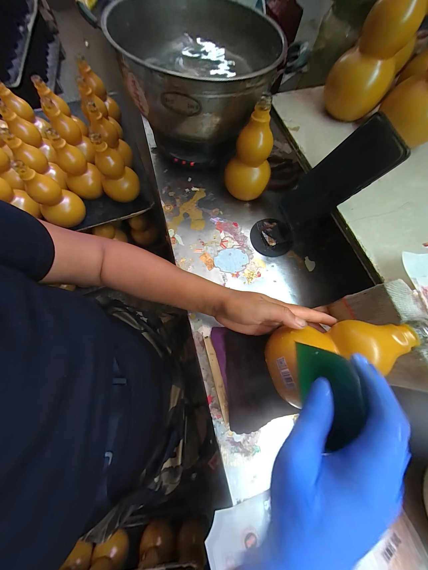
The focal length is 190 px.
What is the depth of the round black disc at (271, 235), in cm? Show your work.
Edges: (249, 238), (293, 238)
Real size: about 9.4 cm
Size in the image = 293 - 249 = 44 px
Depth = focal length * real size / size in the image = 190 * 9.4 / 44 = 40.6 cm
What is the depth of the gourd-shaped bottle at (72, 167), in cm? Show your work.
Edges: (52, 128), (88, 199)
Real size: about 21.6 cm
Size in the image = sqrt((88 - 52)^2 + (199 - 128)^2) = 80 px
Depth = focal length * real size / size in the image = 190 * 21.6 / 80 = 51.3 cm
